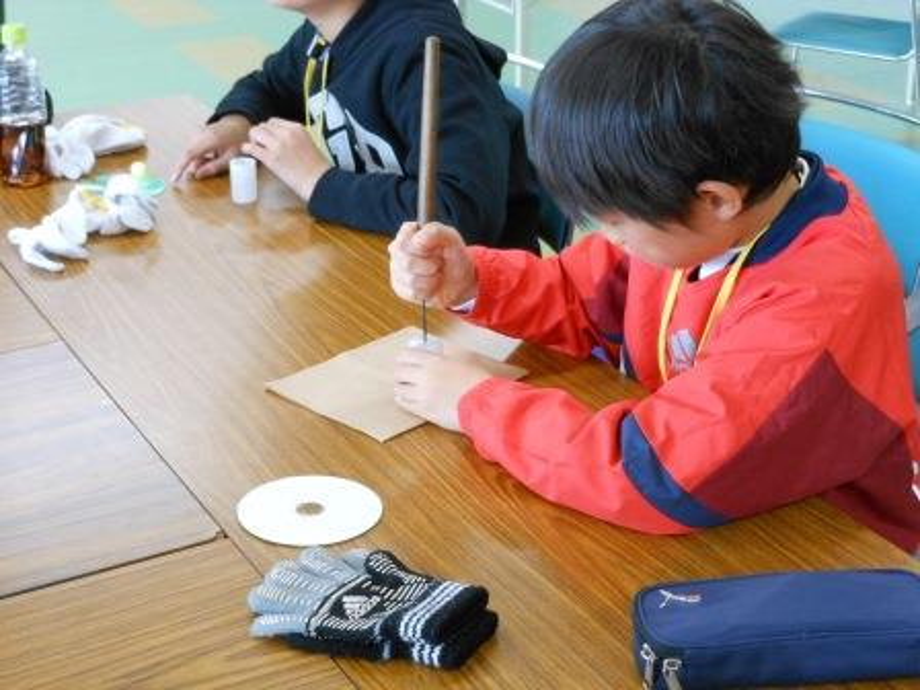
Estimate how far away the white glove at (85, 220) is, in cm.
157.6
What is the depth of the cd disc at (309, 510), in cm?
105.4
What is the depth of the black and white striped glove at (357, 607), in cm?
89.9
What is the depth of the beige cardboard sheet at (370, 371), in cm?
124.9
